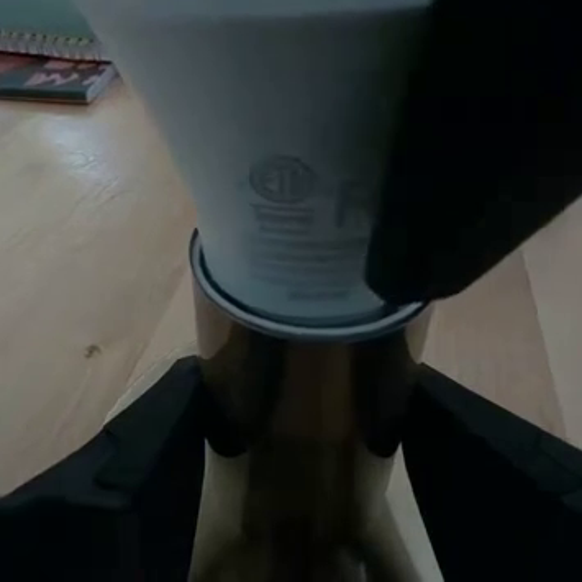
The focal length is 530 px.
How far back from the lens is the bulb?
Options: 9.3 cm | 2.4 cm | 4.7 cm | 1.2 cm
4.7 cm
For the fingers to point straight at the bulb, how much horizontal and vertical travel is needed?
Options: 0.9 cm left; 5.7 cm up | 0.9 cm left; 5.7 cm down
0.9 cm left; 5.7 cm up
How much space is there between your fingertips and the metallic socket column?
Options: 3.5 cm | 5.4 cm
3.5 cm
